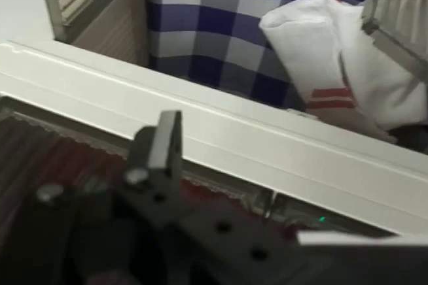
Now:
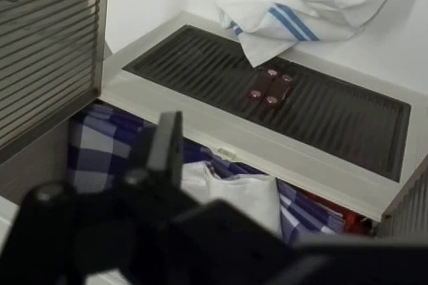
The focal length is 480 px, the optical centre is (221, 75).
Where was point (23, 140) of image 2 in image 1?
out of view
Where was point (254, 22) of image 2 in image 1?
out of view
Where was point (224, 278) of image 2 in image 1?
on the gripper
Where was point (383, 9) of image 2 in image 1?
out of view
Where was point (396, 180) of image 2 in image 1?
out of view
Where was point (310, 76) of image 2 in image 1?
out of view
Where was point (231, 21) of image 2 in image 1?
out of view
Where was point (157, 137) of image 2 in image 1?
on the gripper
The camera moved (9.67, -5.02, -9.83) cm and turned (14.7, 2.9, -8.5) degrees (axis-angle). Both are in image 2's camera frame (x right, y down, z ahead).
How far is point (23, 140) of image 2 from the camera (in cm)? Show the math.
Same point in image 1: out of view, so can't triangulate
Depth: about 51.5 cm
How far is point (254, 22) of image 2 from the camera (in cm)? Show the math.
Same point in image 1: out of view, so can't triangulate
Depth: about 72.6 cm
